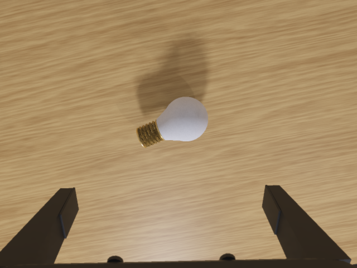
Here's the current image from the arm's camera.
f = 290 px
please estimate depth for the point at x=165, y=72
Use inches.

6.8in.

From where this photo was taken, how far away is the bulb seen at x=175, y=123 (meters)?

0.162m.

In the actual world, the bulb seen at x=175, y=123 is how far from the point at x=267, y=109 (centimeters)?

6.5cm.

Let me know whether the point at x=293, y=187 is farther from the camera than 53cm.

No.

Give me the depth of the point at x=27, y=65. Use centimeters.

16.8cm.

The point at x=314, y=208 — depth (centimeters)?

22.8cm.

